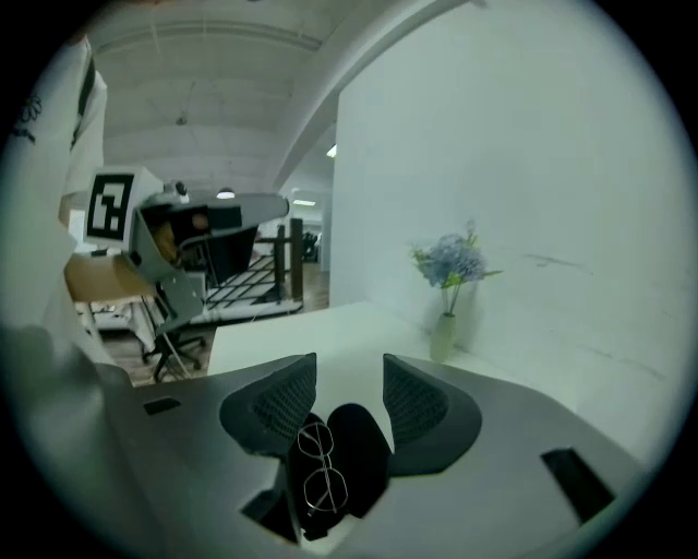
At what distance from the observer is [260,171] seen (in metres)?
4.437

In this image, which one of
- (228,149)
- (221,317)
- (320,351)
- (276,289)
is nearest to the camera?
(320,351)

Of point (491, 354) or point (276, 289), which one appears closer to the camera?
point (491, 354)

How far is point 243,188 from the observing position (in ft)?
15.282

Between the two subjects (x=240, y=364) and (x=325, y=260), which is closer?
(x=240, y=364)

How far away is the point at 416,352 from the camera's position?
0.392 meters

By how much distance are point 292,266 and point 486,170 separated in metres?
2.133

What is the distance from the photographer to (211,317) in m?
1.552

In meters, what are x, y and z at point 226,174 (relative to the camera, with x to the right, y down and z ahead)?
(-3.887, -3.207, 4.026)

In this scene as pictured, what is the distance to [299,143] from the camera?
1.541 meters

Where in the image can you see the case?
[360, 431]

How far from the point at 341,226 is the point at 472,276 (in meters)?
0.783

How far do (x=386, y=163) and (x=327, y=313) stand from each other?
0.646 metres

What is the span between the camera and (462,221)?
0.393 meters

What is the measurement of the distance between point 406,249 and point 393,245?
66 mm

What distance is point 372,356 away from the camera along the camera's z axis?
1.245 feet

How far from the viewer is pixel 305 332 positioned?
1.541 ft

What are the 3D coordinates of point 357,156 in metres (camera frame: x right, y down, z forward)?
(0.045, -0.606, 0.736)
